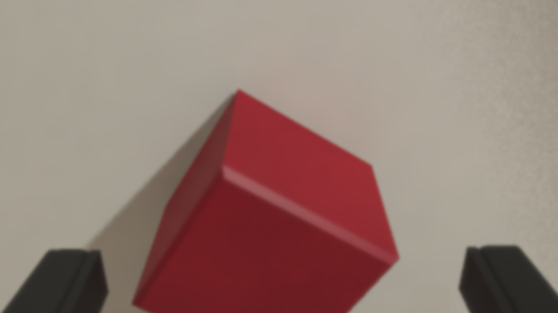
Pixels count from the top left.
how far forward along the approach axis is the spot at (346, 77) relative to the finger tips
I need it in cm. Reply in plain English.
In the gripper's forward direction, the gap from the tips to the spot at (346, 77) measures 4.4 cm.
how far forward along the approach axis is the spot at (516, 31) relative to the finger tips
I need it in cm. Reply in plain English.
In the gripper's forward direction, the gap from the tips to the spot at (516, 31) measures 4.3 cm.
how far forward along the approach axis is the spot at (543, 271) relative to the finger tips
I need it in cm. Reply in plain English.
In the gripper's forward direction, the gap from the tips to the spot at (543, 271) measures 4.4 cm.
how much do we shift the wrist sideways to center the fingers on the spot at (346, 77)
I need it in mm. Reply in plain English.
Measured sideways from the fingers, the position of the spot at (346, 77) is 17 mm right.
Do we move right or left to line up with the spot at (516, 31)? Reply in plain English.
From the hand's current position, the spot at (516, 31) is to the right.
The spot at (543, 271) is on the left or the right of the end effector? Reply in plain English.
The spot at (543, 271) is positioned to the gripper's right.
